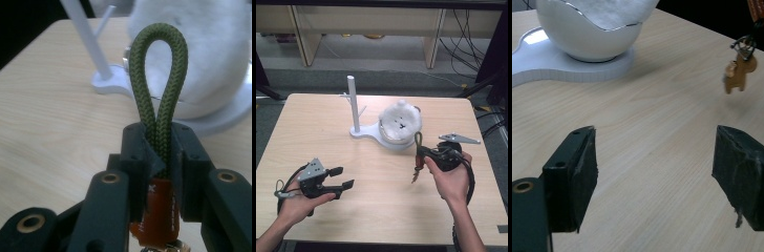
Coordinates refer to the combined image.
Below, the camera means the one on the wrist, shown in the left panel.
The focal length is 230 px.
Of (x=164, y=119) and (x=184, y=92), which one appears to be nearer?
(x=164, y=119)

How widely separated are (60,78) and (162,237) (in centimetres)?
41.1

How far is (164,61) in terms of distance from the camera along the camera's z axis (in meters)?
0.236

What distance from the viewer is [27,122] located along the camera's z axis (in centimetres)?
39.6

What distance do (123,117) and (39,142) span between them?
136 millimetres

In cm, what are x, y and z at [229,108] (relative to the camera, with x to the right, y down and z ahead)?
(12.2, -2.0, 26.3)

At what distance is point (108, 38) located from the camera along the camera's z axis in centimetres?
49.3

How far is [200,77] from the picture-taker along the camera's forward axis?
0.183 m

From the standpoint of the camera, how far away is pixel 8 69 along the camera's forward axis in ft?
1.805

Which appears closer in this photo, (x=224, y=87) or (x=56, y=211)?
(x=224, y=87)

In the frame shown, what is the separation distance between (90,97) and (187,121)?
0.179m

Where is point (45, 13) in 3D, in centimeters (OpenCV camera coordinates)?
(-39.3, -55.4, 113.0)

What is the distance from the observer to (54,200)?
28.1cm

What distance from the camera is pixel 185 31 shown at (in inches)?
7.84

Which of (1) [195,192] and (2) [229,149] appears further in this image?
(2) [229,149]

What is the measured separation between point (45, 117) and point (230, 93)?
0.292 meters

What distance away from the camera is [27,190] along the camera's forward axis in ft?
0.994
